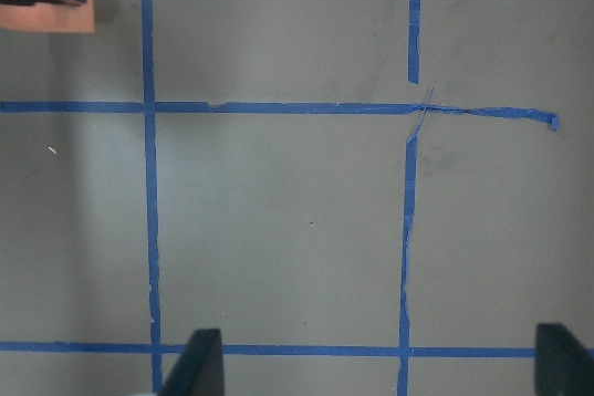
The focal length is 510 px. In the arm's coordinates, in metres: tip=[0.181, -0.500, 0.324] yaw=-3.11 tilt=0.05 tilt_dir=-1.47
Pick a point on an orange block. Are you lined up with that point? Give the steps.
Orange block: at (39, 18)
Spot straight below the gripper: (352, 190)
Error right in the image ≈ -0.253 m
Error up in the image ≈ 0.155 m
Image right, in the arm's axes = (cos(yaw), sin(yaw)) = (cos(-3.11), sin(-3.11)) = (-1.000, -0.032)
Image up, in the arm's axes = (-sin(yaw), cos(yaw)) = (0.032, -1.000)
Move = error right · image right + error up · image up = -0.253 · (-1.000, -0.032) + 0.155 · (0.032, -1.000) = (0.258, -0.147) m
New position = tip + move = (0.181, -0.500) + (0.258, -0.147) = (0.439, -0.647) m
Length of the move = √(0.258² + (-0.147)²) = 0.297 m
Lined up (within 0.02 m)? 0.297 ≥ 0.02, so no
